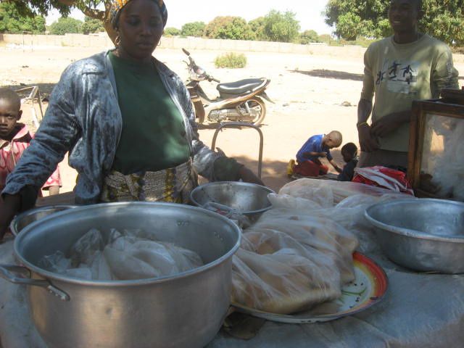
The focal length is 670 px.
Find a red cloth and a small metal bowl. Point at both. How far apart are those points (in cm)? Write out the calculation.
Red cloth: pixel (383, 178), depth ~ 247.1 cm
Small metal bowl: pixel (233, 197), depth ~ 231.4 cm
Gap across the image ~ 55.8 cm
Depth gap = 247.1 - 231.4 = 15.7 cm
Total distance = sqrt(gap across the image**2 + depth gap**2) = sqrt(55.8**2 + 15.7**2) = 58.0 cm
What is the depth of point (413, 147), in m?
2.45
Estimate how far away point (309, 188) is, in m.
2.37
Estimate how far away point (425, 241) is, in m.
1.86
